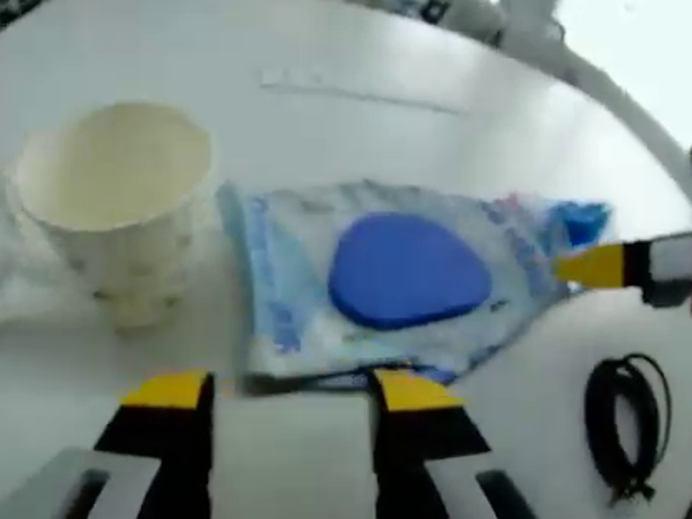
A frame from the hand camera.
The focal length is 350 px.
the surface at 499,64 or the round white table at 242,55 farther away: The surface at 499,64
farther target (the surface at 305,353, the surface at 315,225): The surface at 315,225
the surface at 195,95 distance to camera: 27 cm
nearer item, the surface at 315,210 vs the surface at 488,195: The surface at 315,210
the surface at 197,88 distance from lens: 28 cm
